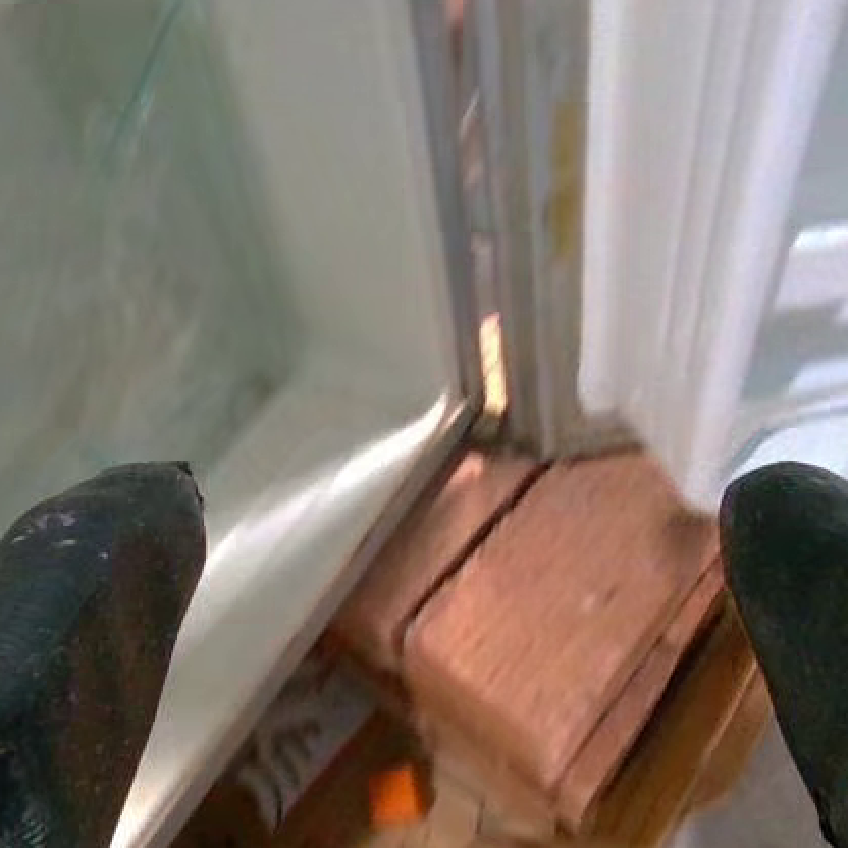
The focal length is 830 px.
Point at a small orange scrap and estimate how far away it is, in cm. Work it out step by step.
Position in the image: (398, 802)
Edge pixels: (369, 799), (425, 791)
Span in pixels = √((425 - 369)² + (799 - 791)²) = 57 px
Physical span ≈ 3.8 cm
Depth = focal length · physical span / span in pixels = 830 · 3.8 / 57 = 55.3 cm
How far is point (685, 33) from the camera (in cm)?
20.6
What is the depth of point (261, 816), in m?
0.56
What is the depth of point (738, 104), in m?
0.20
